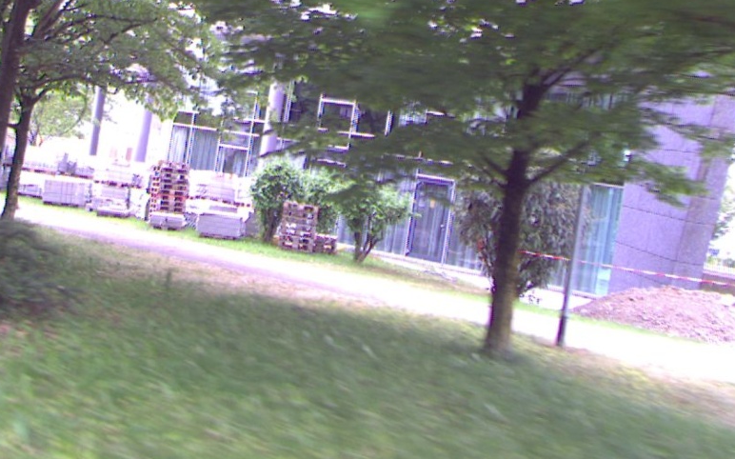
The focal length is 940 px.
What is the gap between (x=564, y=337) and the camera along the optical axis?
12.7 m

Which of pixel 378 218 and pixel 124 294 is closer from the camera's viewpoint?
pixel 124 294

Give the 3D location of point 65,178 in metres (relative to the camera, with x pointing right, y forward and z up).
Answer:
(-10.37, 31.16, 1.66)

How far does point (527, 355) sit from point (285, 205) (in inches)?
476

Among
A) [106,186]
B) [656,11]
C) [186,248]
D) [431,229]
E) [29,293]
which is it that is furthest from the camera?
[431,229]

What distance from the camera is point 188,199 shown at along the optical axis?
27741 millimetres

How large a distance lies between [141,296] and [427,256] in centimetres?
1930

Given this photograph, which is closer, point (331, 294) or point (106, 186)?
point (331, 294)

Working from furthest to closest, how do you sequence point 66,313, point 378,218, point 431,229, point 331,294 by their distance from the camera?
point 431,229 > point 378,218 > point 331,294 > point 66,313

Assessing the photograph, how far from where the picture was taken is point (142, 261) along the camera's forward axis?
16.2 metres

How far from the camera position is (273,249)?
21922 millimetres

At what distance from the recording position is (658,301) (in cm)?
1755

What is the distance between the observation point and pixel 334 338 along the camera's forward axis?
9.48m

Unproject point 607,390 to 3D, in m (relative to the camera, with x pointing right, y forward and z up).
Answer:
(2.23, 9.32, -1.46)

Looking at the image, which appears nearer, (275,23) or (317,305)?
(275,23)

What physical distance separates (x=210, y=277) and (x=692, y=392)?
7380 millimetres

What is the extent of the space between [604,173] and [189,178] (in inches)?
713

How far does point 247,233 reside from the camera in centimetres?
2443

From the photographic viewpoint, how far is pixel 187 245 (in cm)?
2073

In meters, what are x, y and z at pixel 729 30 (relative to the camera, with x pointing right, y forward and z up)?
(1.68, 4.57, 0.90)

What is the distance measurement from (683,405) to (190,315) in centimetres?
487

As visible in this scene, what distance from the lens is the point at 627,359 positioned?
1261 cm

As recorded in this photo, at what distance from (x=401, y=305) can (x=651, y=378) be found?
463 centimetres
